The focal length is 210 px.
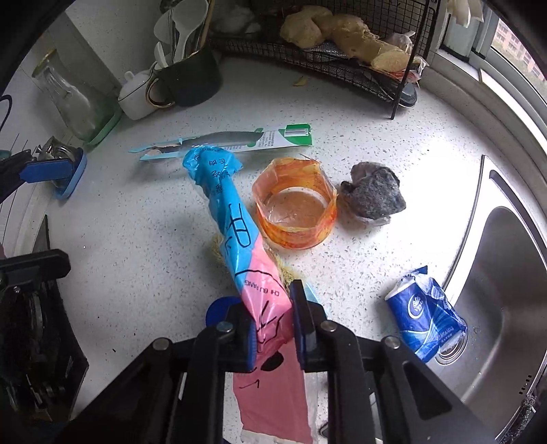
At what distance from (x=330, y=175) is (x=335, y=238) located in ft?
0.210

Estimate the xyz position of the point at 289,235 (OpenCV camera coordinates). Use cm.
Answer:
(1.0, 0.3, 15.1)

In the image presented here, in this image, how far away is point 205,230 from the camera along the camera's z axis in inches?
7.73

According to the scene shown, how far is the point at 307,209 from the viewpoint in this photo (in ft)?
0.598

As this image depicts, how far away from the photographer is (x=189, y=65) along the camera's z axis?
0.191 meters

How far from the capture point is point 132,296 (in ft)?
0.622

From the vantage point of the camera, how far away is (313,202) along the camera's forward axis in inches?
7.21

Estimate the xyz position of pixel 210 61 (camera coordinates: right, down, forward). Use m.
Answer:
(-0.093, -0.242, 0.211)

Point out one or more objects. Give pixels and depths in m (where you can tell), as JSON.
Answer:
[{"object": "steel sink", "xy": [506, 273]}, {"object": "blue tissue packet", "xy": [424, 318], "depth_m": 0.124}, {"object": "grey crumpled wad", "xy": [373, 195], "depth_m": 0.149}, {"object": "orange plastic tub", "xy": [296, 205], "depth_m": 0.185}, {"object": "long plastic bag", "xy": [239, 246], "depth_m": 0.093}]

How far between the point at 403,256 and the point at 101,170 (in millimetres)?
460

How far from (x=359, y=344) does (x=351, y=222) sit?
0.416ft

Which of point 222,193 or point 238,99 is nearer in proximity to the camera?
point 222,193

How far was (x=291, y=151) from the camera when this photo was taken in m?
0.209

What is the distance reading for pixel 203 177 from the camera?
4.62 inches

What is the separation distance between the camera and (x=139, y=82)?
209mm

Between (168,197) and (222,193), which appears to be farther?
(168,197)

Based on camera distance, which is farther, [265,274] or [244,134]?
[244,134]
